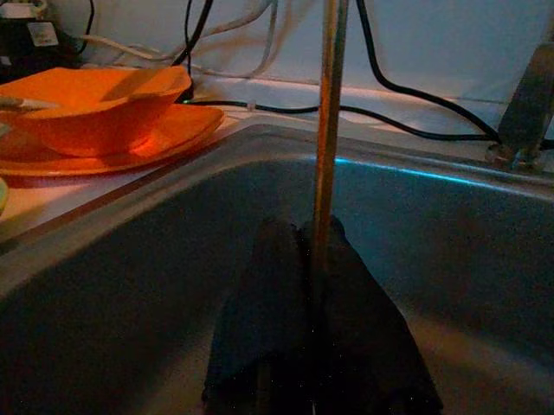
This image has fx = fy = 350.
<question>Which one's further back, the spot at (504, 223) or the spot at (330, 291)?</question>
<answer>the spot at (504, 223)</answer>
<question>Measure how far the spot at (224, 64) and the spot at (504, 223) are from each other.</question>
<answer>36.9 cm</answer>
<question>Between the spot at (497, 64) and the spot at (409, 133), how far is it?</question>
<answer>9.4 cm</answer>
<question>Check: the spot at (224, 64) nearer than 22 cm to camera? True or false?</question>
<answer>false</answer>
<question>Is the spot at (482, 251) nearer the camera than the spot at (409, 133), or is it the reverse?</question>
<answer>the spot at (482, 251)</answer>
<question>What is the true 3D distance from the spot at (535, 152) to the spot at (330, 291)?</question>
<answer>31.3 cm</answer>
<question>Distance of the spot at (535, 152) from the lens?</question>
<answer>29.2 cm</answer>
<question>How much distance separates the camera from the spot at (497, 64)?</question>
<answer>30.9 cm</answer>
